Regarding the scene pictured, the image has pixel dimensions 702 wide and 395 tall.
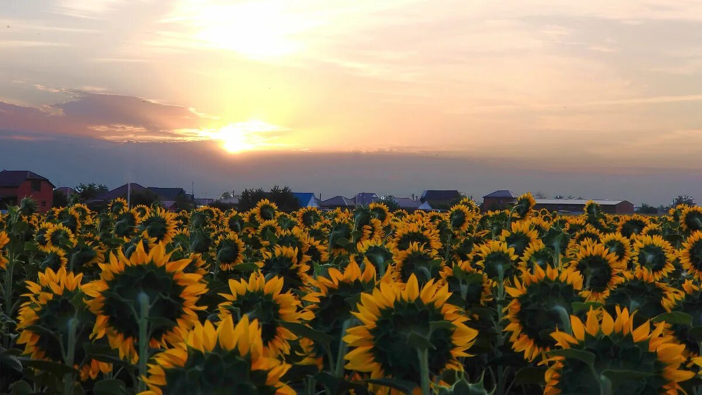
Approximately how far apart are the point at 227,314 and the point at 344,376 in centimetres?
59

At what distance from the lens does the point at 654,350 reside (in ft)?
7.36

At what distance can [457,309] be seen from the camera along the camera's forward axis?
2.26 meters

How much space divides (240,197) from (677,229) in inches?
1154

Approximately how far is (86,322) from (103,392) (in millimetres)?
706

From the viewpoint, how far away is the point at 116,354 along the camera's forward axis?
2.84m

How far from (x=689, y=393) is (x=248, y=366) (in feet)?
10.6

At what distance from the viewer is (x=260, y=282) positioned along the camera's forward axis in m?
2.75

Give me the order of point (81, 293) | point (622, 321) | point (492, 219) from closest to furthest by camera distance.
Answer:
point (622, 321) → point (81, 293) → point (492, 219)

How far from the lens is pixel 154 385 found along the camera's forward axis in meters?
1.57

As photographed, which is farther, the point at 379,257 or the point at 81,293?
the point at 379,257

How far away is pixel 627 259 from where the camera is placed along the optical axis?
743 cm

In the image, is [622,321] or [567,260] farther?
[567,260]

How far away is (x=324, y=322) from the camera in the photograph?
260cm

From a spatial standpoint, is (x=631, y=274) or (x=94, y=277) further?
(x=94, y=277)

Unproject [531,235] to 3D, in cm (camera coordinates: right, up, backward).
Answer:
(207, -44, -677)

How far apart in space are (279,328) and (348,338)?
1.91 ft

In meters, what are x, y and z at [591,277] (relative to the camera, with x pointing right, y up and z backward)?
(2.37, -0.79, -5.83)

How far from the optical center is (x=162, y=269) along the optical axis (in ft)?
8.23

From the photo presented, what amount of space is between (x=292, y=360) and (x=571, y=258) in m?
4.20

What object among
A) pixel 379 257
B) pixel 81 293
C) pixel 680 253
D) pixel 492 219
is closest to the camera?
pixel 81 293

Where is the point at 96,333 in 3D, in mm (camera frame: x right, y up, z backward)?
(-1228, -660, -2854)

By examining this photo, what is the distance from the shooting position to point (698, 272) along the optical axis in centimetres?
692
